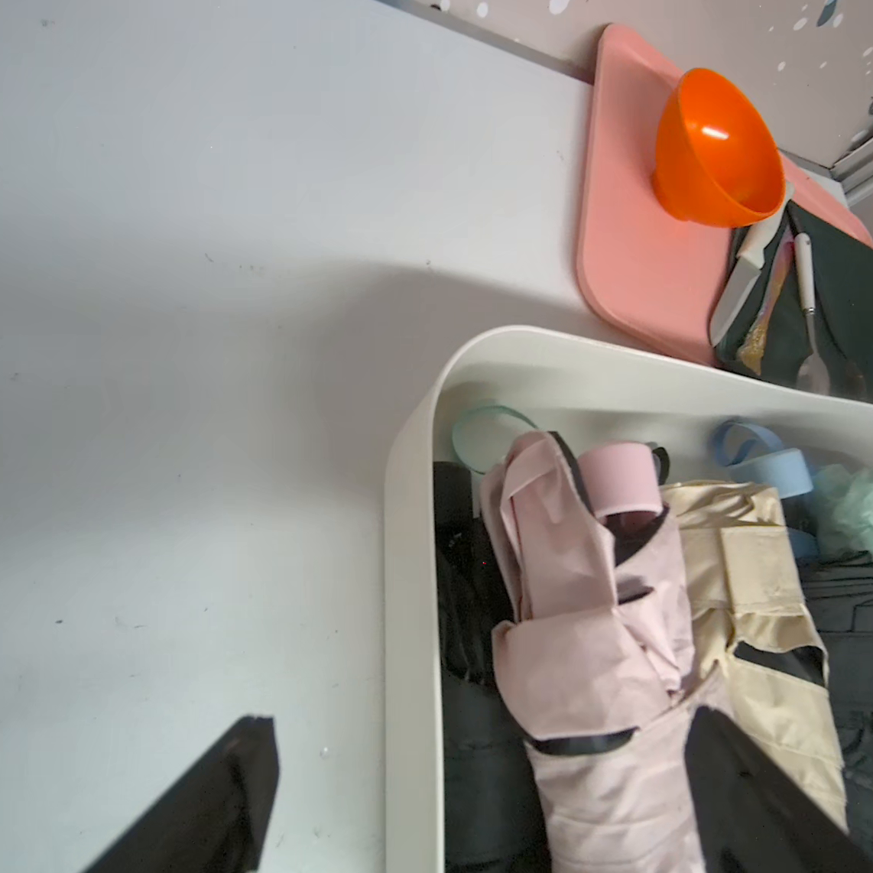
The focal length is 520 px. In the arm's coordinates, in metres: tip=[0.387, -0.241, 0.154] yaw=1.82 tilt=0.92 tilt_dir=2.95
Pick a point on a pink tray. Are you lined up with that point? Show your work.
Pink tray: pixel (653, 263)
Going straight down, the gripper lands at: (316, 679)
Gap right in the image ~ 0.215 m
Gap up in the image ~ 0.261 m
Image right, in the arm's axes = (cos(yaw), sin(yaw)) = (cos(1.82), sin(1.82)) = (-0.247, 0.969)
Image up, in the arm's axes = (-sin(yaw), cos(yaw)) = (-0.969, -0.247)
Move = gap right * image right + gap up * image up = 0.215 * (-0.247, 0.969) + 0.261 * (-0.969, -0.247) = (-0.306, 0.144) m
New position = tip + move = (0.387, -0.241) + (-0.306, 0.144) = (0.081, -0.097) m
Length of the move = sqrt((-0.306)**2 + 0.144**2) = 0.338 m
Lined up (within 0.02 m)? 0.338 >= 0.02, so no
